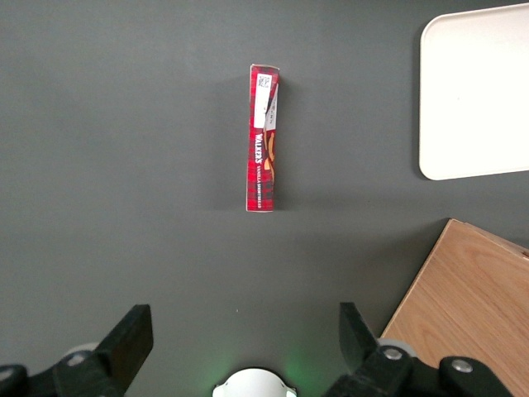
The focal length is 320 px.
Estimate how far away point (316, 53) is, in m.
0.526
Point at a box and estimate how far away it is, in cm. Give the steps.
Pixel: (263, 138)
Edge pixels: (260, 211), (265, 65)
Apparent span = sqrt((265 - 260)^2 + (211 - 65)^2) = 146 px
Actual span ≈ 21.6 cm
Distance = focal length * actual span / apparent span = 320 * 21.6 / 146 = 47.3 cm
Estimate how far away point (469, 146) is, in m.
0.562
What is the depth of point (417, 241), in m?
0.616
